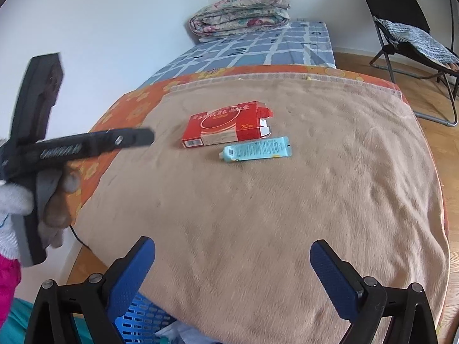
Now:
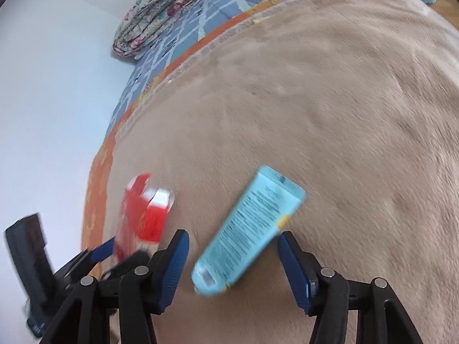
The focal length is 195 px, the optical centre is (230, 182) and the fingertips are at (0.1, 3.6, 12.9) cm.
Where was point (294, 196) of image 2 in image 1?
[287, 153]
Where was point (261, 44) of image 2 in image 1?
[305, 92]
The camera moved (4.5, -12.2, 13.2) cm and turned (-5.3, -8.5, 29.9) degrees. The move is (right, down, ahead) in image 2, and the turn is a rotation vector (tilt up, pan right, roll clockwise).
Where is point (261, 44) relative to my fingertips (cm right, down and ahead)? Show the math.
In image 1: (305, 92)
Lens distortion: too large to triangulate
Depth by eye ≈ 17.7 cm
Right of the camera ≈ 3.5 cm
Down from the camera ≈ -15.6 cm
Offset = (right, down, depth) − fingertips = (3.5, -15.6, 17.7) − (0.1, 3.6, 12.9) = (3.4, -19.2, 4.8) cm
Between the fingers? no
